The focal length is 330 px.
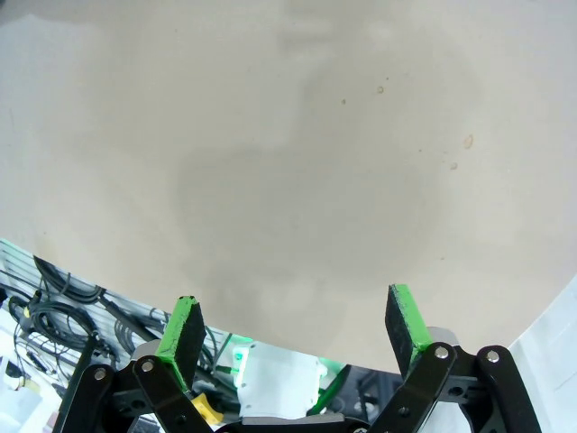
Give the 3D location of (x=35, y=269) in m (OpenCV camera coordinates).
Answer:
(-0.564, 0.097, 0.570)

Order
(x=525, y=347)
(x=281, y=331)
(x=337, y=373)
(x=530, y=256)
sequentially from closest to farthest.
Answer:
1. (x=530, y=256)
2. (x=281, y=331)
3. (x=337, y=373)
4. (x=525, y=347)

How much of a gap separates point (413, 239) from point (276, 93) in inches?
6.33

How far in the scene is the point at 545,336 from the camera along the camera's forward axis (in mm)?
1036

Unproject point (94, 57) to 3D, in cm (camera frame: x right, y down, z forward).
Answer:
(-15.2, -13.2, 20.0)

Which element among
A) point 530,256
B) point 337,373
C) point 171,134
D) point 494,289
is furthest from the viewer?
point 337,373

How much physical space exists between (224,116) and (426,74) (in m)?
0.145

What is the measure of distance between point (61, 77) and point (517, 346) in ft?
5.512

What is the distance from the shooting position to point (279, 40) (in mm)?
189

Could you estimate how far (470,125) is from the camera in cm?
20.3

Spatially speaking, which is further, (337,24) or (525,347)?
(525,347)

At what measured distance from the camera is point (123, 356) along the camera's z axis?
692 millimetres

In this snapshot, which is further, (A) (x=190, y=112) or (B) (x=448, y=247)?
(B) (x=448, y=247)

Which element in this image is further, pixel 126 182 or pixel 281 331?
pixel 281 331

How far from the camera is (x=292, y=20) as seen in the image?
0.181 metres

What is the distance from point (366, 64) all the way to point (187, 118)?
133mm

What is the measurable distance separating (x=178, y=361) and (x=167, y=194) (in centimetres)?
19.2

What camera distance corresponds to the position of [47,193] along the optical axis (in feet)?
0.912

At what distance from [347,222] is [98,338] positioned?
0.703 m

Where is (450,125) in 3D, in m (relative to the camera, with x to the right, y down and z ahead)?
(0.116, -0.071, 0.206)

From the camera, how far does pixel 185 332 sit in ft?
0.362

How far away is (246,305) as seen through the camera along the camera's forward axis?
32.6 cm

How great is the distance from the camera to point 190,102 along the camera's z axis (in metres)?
0.218
